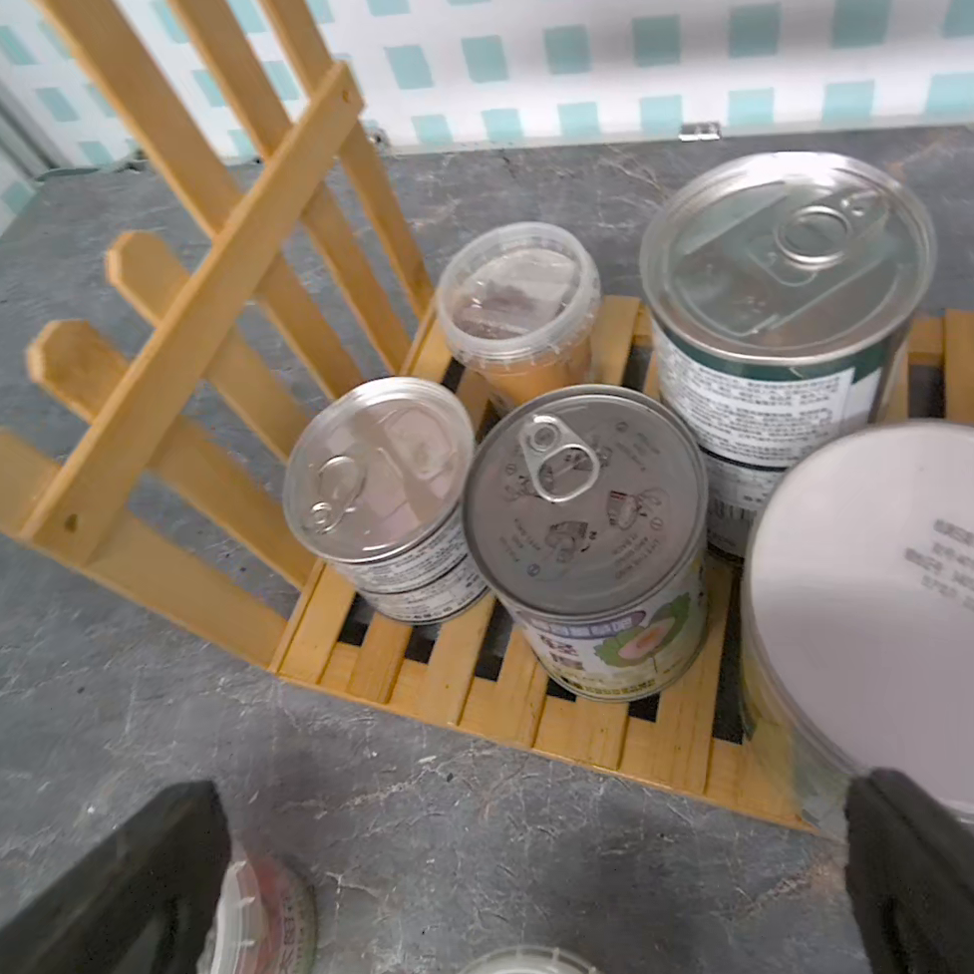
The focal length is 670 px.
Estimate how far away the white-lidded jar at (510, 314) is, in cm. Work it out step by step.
True size ≈ 6.7 cm
Opposite edges: (445, 338), (599, 284)
Apparent size = sqrt((599 - 445)^2 + (338 - 284)^2) = 163 px
Distance = focal length * true size / apparent size = 670 * 6.7 / 163 = 27.5 cm
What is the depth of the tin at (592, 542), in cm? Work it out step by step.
True size ≈ 7.1 cm
Opposite edges: (467, 542), (704, 542)
Apparent size = 704 - 467 = 237 px
Distance = focal length * true size / apparent size = 670 * 7.1 / 237 = 20.1 cm
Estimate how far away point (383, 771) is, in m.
0.279
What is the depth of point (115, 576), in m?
0.215
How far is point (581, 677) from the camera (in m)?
0.234
